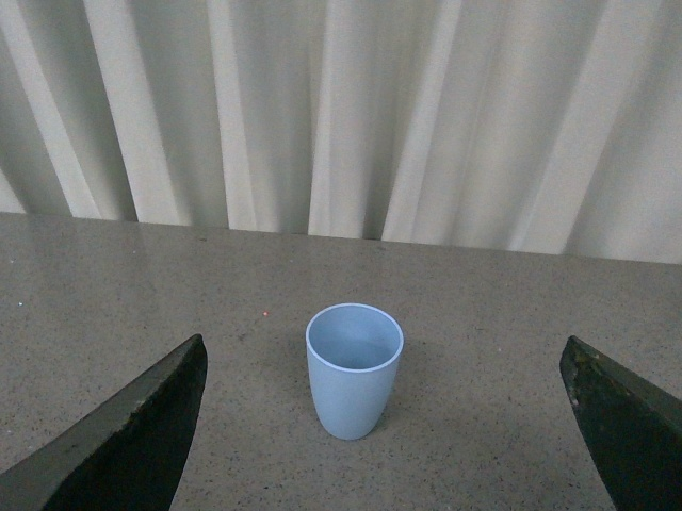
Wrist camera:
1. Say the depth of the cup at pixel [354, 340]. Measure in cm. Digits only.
38.5
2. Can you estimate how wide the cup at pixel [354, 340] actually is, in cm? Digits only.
6.6
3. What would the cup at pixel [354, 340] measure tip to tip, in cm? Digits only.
11.5
